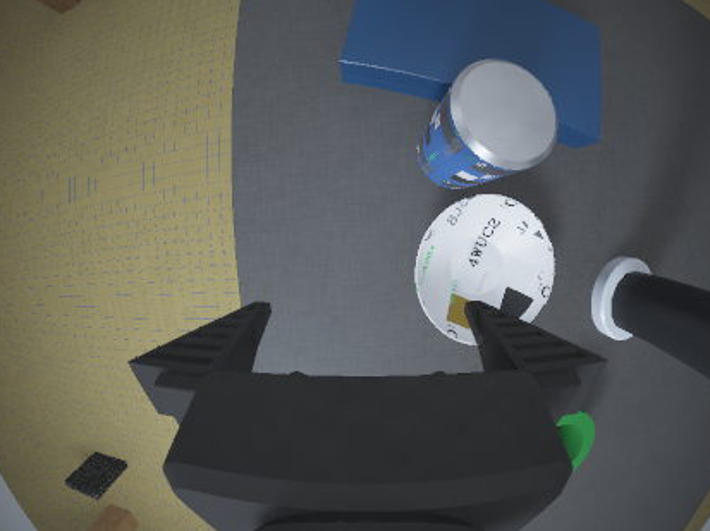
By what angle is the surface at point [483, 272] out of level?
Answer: 0°
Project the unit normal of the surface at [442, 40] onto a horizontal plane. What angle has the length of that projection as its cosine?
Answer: 90°
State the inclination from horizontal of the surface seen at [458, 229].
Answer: 37°
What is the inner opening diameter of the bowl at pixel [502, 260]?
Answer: 12.2 cm
